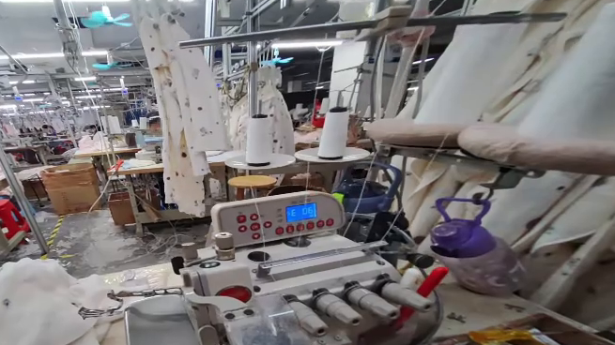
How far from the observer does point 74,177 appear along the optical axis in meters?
2.535

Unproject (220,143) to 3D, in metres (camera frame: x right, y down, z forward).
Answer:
(-0.338, -0.168, 1.223)

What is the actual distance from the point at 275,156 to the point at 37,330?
53.1 cm

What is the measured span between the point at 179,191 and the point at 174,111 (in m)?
0.457

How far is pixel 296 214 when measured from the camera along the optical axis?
351mm

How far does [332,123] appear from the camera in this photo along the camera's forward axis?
0.602m

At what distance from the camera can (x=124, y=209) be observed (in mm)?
1968

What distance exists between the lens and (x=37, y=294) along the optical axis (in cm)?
28.5

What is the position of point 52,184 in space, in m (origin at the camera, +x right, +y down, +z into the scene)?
(-2.642, 0.071, 2.529)

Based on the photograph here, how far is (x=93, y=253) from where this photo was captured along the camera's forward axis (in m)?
1.667

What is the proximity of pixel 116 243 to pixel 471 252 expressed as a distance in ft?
6.860

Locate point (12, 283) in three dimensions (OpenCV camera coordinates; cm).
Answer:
(-39.7, 19.7, 27.3)

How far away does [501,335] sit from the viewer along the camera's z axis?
0.413 m

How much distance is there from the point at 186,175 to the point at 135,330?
3.675ft

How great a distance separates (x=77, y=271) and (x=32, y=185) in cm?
266.3

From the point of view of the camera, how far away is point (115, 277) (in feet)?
1.568

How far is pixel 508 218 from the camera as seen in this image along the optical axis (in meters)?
0.674
